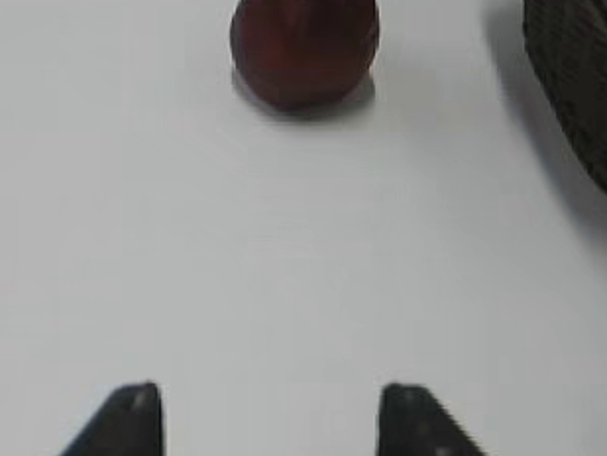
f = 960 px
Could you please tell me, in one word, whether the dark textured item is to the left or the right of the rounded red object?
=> Right
How far back from the lens is pixel (217, 291)?
=> 40.6 cm.
Given pixel (256, 221) and pixel (120, 22), return the one closer to the camera.
=> Pixel (256, 221).
If I'm looking through this camera, how far away is pixel (456, 321)?
=> 40.9 cm.
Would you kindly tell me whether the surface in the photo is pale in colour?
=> Yes, the surface is pale.
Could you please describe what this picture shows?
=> A rounded dark red object sits on a pale surface near the top, with part of a dark woven-looking item at the right and two dark gripper fingers at the bottom edge.
Tell me how far into the scene the basket near (602, 89) sits, measured from the camera.
=> 40.5 cm.
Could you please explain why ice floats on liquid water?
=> Ice floats because it is less dense than liquid water.
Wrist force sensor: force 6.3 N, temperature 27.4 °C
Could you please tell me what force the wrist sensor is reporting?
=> 6.3 N
